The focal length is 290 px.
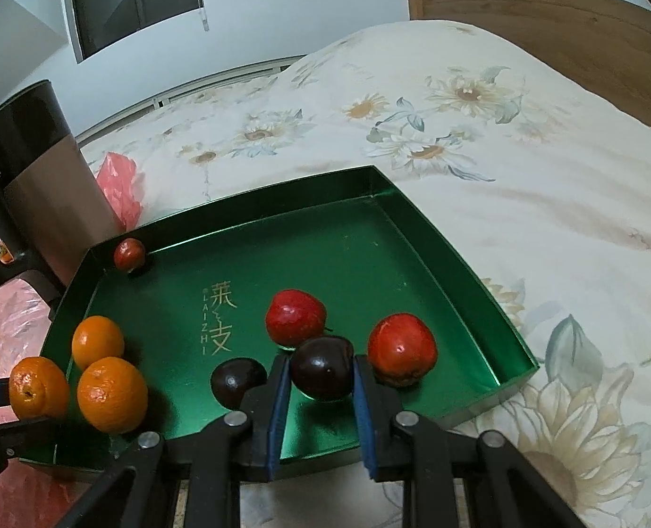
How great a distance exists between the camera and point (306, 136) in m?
0.414

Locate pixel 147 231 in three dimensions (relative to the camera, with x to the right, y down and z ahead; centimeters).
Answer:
(-16.9, -3.4, 23.9)

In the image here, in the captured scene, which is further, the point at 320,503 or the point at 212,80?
the point at 212,80

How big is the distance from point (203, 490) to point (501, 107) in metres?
0.531

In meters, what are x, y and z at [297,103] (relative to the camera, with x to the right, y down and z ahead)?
(-0.060, -0.361, 0.575)

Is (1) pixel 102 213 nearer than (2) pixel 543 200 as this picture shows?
No

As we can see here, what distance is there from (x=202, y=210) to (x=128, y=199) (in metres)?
0.178

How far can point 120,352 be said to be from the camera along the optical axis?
0.147m

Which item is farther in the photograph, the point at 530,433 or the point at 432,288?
the point at 432,288

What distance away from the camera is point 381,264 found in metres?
0.204

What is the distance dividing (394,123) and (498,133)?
6.18 inches

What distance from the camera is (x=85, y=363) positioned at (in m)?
0.127

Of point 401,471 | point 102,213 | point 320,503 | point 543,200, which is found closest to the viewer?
point 401,471

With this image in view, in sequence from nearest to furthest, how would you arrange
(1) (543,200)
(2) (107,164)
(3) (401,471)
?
1. (3) (401,471)
2. (1) (543,200)
3. (2) (107,164)

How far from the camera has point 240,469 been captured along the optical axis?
2.36 inches

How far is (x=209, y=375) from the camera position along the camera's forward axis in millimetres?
149

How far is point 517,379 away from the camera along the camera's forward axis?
3.83 inches

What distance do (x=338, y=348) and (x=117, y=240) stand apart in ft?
0.813

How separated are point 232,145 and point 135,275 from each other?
0.941 feet

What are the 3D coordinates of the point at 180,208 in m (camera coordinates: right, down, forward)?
(-0.165, -0.066, 0.299)

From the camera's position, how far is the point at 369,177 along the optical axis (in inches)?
10.42

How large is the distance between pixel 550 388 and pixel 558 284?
0.080 m

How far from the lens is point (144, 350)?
0.541ft
